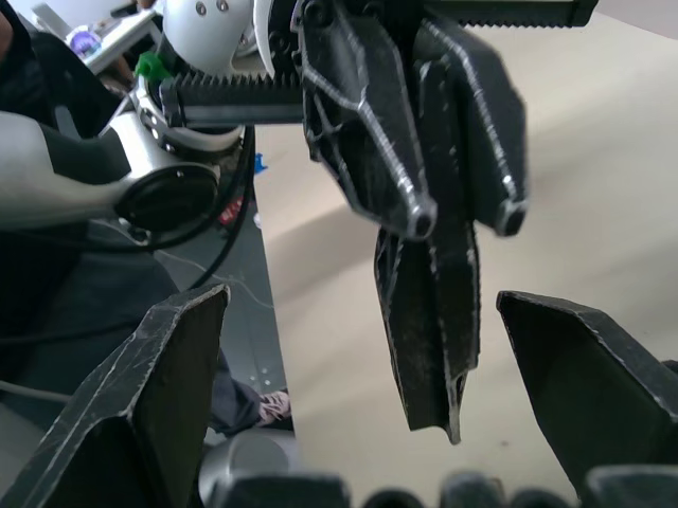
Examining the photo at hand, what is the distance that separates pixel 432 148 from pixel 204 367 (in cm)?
6.1

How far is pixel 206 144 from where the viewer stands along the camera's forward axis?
25.6 centimetres

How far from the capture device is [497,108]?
0.064 meters

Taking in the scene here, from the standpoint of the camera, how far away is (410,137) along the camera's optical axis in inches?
2.56

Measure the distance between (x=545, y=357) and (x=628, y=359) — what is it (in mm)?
19

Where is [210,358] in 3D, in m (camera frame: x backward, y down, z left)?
(-0.087, 0.022, 0.027)

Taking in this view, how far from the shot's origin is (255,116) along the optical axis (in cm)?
13.5

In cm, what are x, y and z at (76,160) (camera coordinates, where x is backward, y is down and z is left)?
(-24.6, -5.6, 15.9)

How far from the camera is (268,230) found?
16.06 inches

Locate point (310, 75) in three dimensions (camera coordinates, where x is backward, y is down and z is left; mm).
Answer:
(-85, -37, 6)

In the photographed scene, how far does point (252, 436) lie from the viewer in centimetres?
38.2

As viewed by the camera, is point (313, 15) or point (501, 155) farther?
point (313, 15)

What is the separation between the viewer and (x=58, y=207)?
24.1 cm

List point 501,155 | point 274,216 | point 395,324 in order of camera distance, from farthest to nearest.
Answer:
point 274,216
point 395,324
point 501,155

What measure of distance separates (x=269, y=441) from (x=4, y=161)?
298 mm

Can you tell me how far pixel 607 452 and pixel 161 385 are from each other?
0.242 feet

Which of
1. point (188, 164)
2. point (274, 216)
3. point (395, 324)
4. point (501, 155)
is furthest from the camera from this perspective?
point (274, 216)

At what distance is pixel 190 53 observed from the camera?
20.9 centimetres

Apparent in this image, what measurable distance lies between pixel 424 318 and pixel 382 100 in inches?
1.64

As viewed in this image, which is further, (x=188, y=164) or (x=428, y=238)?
(x=188, y=164)

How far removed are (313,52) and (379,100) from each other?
26 millimetres

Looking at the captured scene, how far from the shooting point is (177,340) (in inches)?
2.82

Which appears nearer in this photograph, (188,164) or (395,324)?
(395,324)
